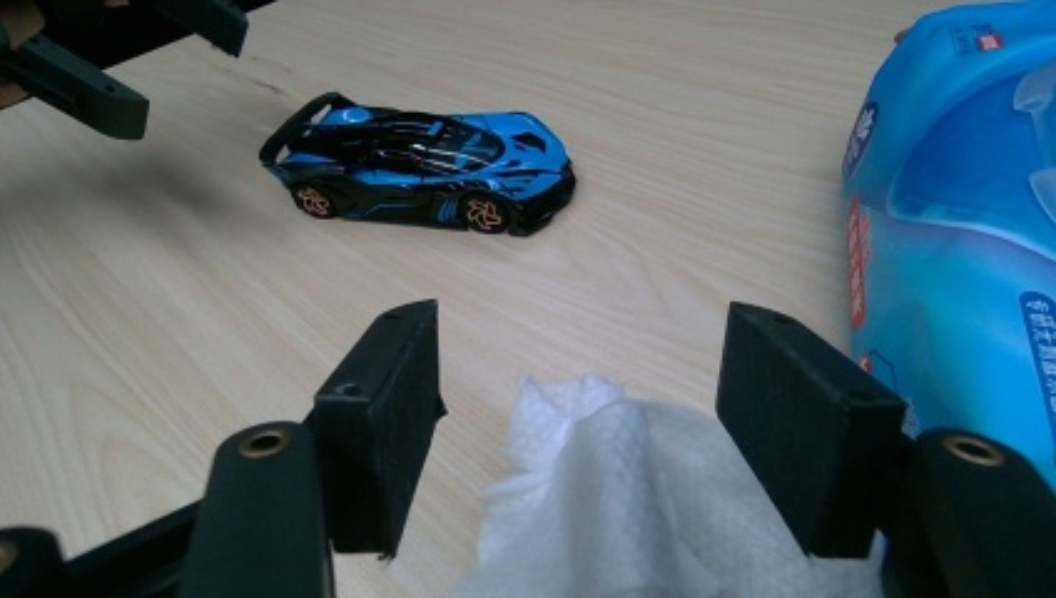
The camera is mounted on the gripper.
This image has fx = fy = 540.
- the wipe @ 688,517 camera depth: 14.7 centimetres
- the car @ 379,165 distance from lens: 25.5 centimetres
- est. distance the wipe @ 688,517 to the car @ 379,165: 19.8 centimetres
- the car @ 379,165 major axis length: 15.5 centimetres
